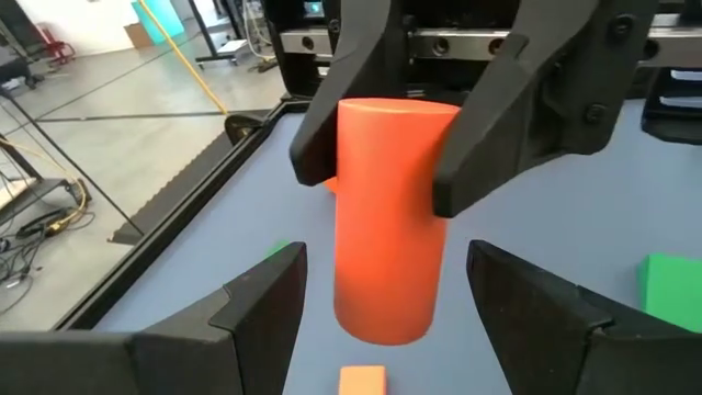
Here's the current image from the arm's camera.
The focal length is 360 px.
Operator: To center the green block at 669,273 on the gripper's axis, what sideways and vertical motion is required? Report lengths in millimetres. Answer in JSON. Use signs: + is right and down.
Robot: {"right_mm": 202, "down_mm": 71}
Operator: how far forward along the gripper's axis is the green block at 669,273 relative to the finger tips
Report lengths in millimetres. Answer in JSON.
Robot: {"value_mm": 110}
